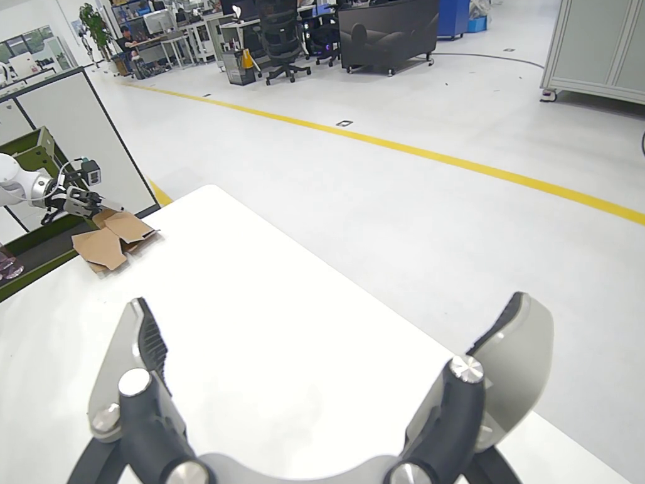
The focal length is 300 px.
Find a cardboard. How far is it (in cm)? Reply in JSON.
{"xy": [104, 247], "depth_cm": 61.2}
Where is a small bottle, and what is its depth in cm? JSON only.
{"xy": [0, 265], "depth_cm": 85.3}
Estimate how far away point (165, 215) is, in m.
0.706
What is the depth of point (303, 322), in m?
0.442
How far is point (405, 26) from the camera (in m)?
2.165
